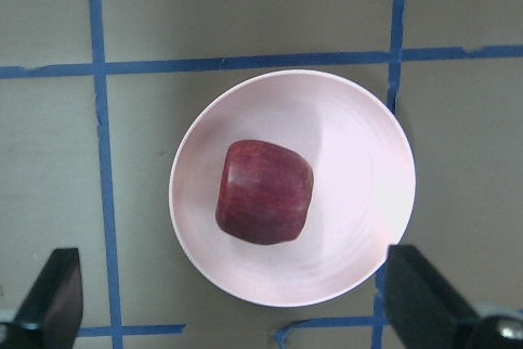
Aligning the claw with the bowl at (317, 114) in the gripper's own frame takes 8.3 cm right and 0.4 cm up.
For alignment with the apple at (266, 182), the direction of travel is right.
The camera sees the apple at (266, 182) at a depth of 35.6 cm.
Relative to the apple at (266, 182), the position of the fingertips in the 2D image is lower.
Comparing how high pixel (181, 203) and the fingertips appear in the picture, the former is higher.
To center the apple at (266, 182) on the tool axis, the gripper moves 3.5 cm right and 3.4 cm down.
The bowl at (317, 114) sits 41.3 cm from the camera.
